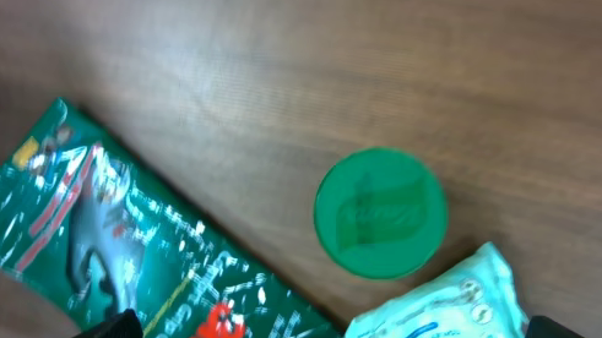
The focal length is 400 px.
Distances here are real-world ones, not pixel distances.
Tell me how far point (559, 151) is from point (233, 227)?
9.21 inches

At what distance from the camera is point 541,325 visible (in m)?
0.082

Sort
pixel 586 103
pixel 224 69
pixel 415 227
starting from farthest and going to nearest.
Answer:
1. pixel 224 69
2. pixel 586 103
3. pixel 415 227

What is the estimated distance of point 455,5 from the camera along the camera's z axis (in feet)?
0.900

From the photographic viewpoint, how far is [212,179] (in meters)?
0.309

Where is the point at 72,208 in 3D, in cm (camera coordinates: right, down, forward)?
(-17.1, 3.1, 31.2)

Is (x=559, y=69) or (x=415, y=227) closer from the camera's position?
(x=415, y=227)

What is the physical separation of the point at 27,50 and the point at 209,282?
257 mm

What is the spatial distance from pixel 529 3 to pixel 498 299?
198mm

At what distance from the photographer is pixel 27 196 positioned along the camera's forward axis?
1.047ft

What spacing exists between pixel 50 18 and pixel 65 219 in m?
0.173

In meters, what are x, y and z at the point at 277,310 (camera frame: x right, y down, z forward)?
(-0.016, 0.097, 0.271)

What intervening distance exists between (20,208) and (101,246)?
74mm

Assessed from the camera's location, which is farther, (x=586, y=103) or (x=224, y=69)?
(x=224, y=69)

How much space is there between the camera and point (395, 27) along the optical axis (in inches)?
11.16

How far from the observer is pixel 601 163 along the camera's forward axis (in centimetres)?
24.3

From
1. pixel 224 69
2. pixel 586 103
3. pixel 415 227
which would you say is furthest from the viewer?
pixel 224 69

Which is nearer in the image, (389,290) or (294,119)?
(389,290)

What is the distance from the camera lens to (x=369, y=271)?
0.192 meters

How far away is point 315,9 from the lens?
29.9 cm

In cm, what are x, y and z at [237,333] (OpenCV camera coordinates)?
(-4.4, 11.6, 27.8)

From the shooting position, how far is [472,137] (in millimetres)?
265

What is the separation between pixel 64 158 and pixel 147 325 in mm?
141
